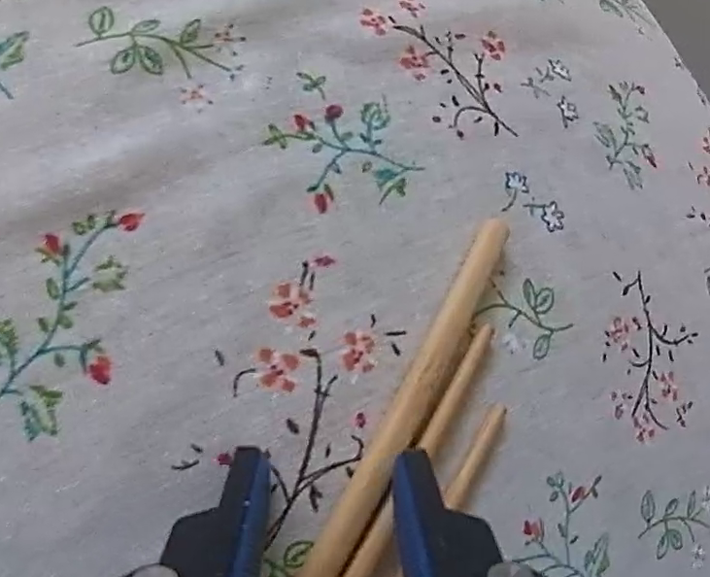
The spot at x=600, y=136 — depth (centimeters)? 19.8 centimetres
Which is the closer of the two, the spot at x=302, y=480 or the spot at x=562, y=311? the spot at x=302, y=480
Let me know the depth of the spot at x=431, y=228. (Unit: centimeters) 15.9 centimetres
In this picture, how far from the camera is the spot at x=638, y=140 (centimeters)? 20.7 centimetres
What is the depth value of the spot at x=127, y=386 (centimeters)? 12.0 centimetres
Any idea how far the spot at x=600, y=136 is from the spot at x=302, y=480 (centimeters)? 15.5 centimetres
What distance separates the spot at x=138, y=183 from the camera (centimeters)? 13.2 centimetres
